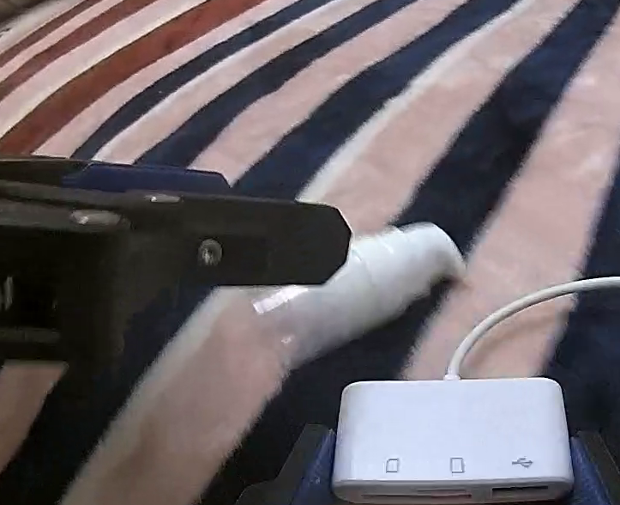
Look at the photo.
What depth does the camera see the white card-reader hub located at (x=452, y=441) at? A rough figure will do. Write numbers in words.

One hundred three millimetres

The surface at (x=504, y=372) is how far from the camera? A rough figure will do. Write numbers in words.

One hundred thirty-two millimetres

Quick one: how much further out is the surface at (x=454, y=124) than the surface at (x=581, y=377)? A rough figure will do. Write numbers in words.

Ninety-four millimetres

